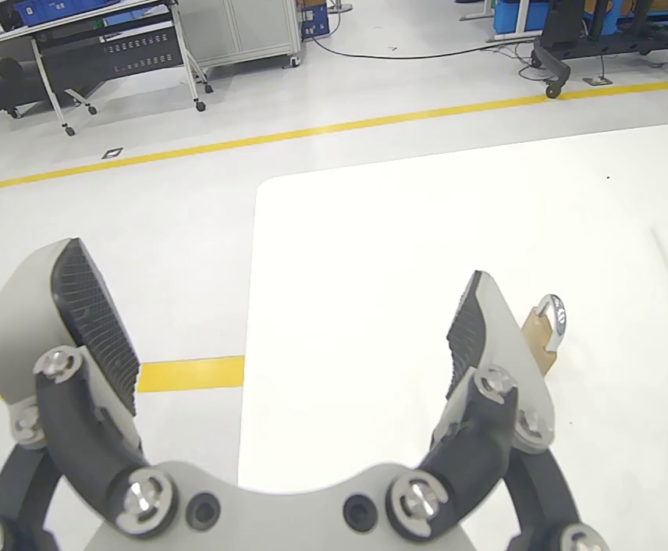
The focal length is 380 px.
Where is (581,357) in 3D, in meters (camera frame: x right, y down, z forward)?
(0.192, 0.064, 0.311)

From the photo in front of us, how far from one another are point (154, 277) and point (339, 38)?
3.016 meters

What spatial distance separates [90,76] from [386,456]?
10.229ft

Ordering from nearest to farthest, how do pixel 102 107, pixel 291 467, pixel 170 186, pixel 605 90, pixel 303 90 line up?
1. pixel 291 467
2. pixel 170 186
3. pixel 605 90
4. pixel 303 90
5. pixel 102 107

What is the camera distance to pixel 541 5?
2.696m

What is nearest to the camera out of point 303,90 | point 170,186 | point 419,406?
point 419,406

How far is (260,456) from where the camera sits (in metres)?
0.279

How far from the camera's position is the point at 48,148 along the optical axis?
2.378 m

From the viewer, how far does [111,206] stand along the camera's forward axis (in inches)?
71.12

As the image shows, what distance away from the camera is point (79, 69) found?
229.3cm

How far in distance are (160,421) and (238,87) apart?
8.215 ft

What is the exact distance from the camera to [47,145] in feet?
7.924

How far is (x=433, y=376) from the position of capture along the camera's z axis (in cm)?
31.1

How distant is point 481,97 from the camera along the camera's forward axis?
2.223 meters

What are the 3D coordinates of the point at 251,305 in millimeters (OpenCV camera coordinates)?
(-82, 30, 369)

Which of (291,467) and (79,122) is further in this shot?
(79,122)

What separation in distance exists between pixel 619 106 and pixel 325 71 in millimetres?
1838

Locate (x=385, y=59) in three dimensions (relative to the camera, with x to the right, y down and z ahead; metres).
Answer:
(0.397, -1.625, 2.769)

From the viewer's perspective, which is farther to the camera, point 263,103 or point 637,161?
point 263,103

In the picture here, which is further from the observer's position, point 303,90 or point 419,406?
point 303,90

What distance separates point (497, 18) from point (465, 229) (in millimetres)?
3370

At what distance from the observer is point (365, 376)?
31.4 cm

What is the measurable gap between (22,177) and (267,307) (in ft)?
9.062
